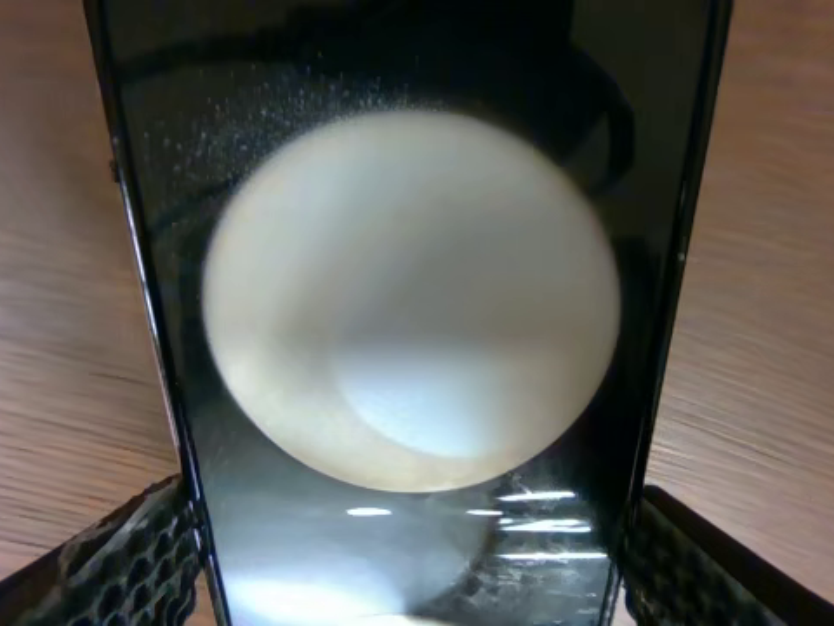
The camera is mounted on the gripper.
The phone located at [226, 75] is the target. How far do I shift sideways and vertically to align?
Left by 2.2 centimetres, up by 6.8 centimetres.
